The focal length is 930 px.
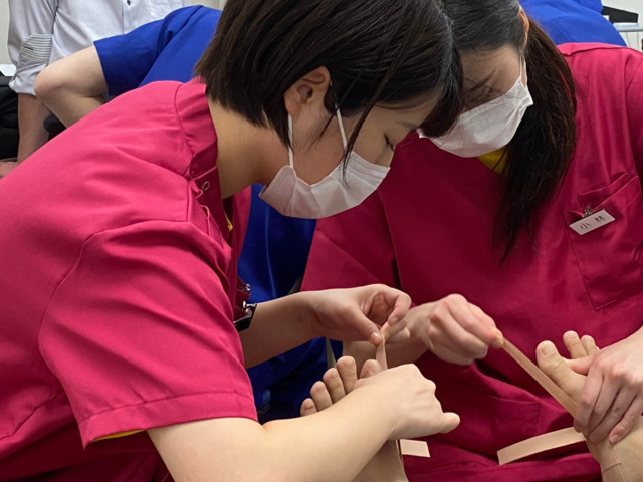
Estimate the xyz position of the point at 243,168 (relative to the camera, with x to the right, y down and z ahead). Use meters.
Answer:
(-0.09, -0.08, 1.05)

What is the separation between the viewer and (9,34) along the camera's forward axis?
10.5 feet

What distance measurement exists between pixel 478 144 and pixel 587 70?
232 millimetres

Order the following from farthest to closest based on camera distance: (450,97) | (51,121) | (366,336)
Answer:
(51,121) → (366,336) → (450,97)

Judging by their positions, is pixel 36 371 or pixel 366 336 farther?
pixel 366 336

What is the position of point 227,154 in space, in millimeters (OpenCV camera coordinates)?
(-103, -95, 1027)

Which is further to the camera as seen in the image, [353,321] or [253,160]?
[353,321]

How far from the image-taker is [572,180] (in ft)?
4.46

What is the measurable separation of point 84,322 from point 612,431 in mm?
726

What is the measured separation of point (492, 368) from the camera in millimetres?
1403

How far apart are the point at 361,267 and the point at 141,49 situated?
819 millimetres

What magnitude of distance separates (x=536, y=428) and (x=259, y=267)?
0.58 metres

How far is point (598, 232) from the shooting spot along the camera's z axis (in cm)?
136

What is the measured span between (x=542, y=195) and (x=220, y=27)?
0.56 metres

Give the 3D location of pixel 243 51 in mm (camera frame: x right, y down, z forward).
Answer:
(-81, -197, 971)

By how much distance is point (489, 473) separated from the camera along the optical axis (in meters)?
1.31

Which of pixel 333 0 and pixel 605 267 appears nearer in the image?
pixel 333 0

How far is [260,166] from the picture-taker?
1061 millimetres

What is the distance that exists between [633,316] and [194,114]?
2.45 feet

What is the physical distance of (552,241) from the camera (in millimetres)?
1359

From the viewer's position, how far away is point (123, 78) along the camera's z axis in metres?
2.03

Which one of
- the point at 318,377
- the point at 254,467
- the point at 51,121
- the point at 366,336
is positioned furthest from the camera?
the point at 51,121

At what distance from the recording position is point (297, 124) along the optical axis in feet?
3.26
